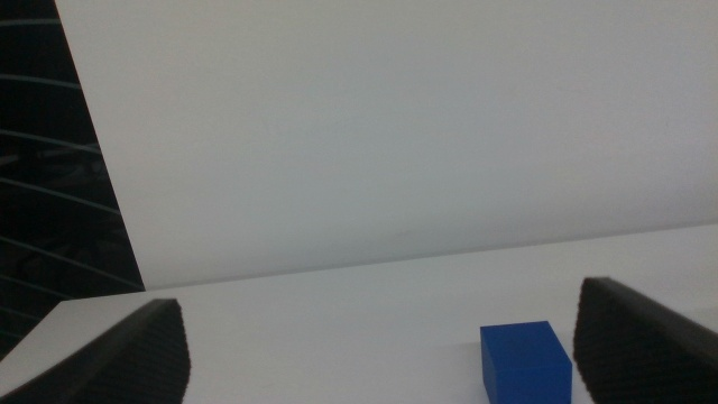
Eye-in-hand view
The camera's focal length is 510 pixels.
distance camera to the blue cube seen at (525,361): 33.3 cm
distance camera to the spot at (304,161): 60.6 cm
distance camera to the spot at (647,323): 9.1 cm
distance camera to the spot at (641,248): 56.3 cm
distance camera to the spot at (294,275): 60.5 cm
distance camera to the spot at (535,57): 57.2 cm
